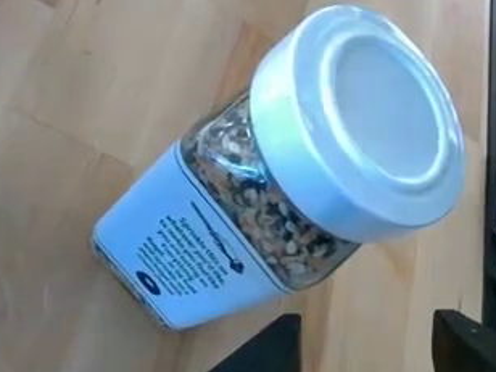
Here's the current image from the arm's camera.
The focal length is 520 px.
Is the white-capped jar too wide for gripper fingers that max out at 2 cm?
yep
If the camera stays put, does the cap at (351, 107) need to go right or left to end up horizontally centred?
left
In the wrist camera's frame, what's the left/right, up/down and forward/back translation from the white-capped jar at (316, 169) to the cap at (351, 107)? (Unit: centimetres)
right 0.6 cm / up 1.2 cm / forward 0.7 cm
